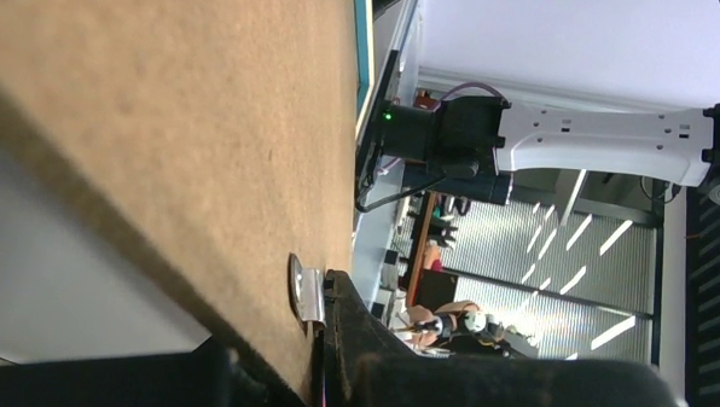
Tell me: point column 592, row 58 or point column 662, row 320, which is nearer the camera? Answer in a sentence. Point column 592, row 58 is closest.
Looking at this photo, what's the depth of point column 597, row 317? Tell me briefly. Roughly 12.2 ft from the viewpoint.
What's the distance to point column 613, row 318 from the camera position? Answer in a sentence. The depth is 12.3 ft.
